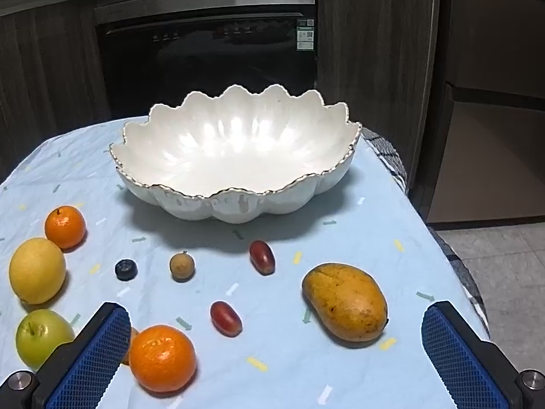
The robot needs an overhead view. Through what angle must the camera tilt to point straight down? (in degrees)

approx. 55°

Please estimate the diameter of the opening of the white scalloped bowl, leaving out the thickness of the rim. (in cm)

approx. 27.1 cm

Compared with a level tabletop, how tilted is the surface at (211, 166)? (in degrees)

approx. 2°

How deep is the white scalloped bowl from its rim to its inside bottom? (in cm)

approx. 6.2 cm

